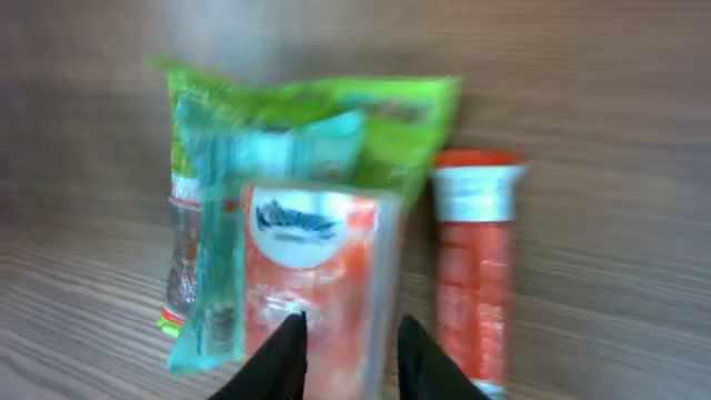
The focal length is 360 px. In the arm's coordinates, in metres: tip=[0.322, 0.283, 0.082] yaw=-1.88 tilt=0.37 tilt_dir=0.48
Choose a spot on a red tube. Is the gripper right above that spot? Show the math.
Red tube: at (478, 173)
Going straight down, the gripper lands at: (401, 237)
Offset right in the picture ≈ 0.034 m
Offset up in the picture ≈ 0.035 m
Picture right, in the arm's axes = (cos(yaw), sin(yaw)) = (cos(-1.88), sin(-1.88)) = (-0.304, -0.953)
Picture up, in the arm's axes = (-sin(yaw), cos(yaw)) = (0.953, -0.304)
Move = offset right × picture right + offset up × picture up = 0.034 × (-0.304, -0.953) + 0.035 × (0.953, -0.304) = (0.023, -0.043) m
Goal = tip + move = (0.322, 0.283) + (0.023, -0.043) = (0.345, 0.240) m
Length of the move = √(0.023² + (-0.043)²) = 0.049 m
Lined up (within 0.02 m)? 0.049 ≥ 0.02, so no
